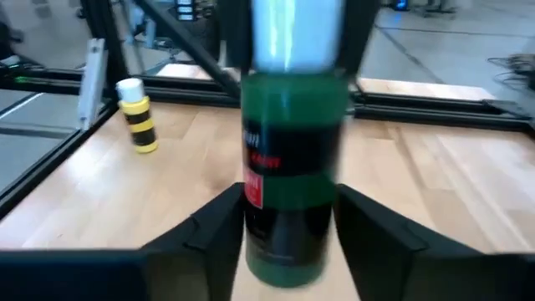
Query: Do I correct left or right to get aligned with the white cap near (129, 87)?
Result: left
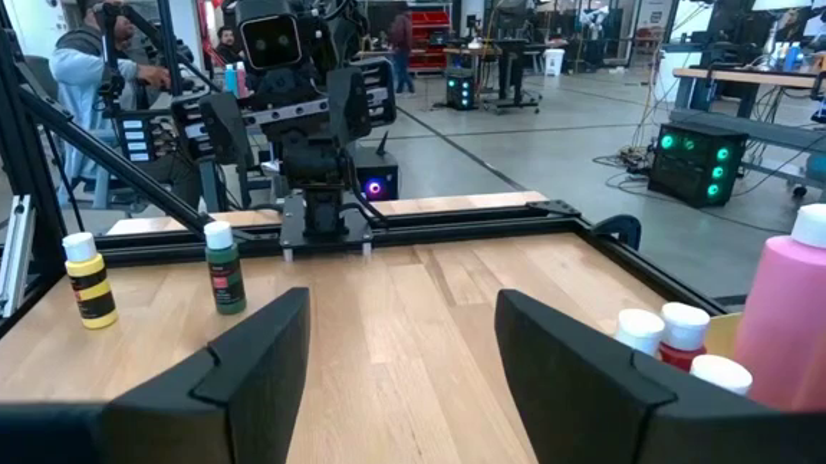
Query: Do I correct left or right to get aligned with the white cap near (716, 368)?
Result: right
